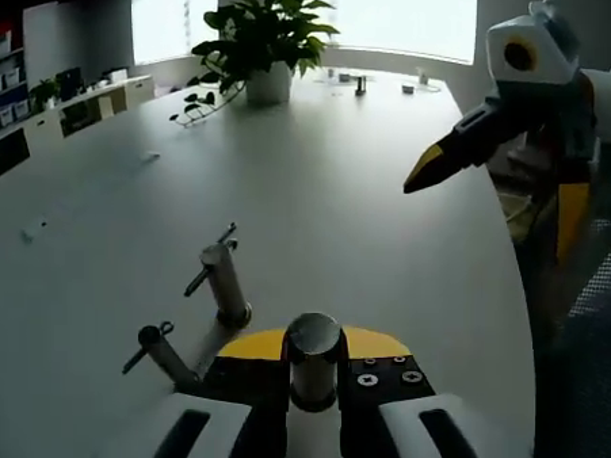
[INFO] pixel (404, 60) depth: 1.902 m.
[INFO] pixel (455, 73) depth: 1.779 m.
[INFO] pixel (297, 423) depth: 0.143 m.
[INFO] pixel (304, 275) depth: 0.244 m.
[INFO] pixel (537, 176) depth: 1.170 m.
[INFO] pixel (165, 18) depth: 2.544 m.
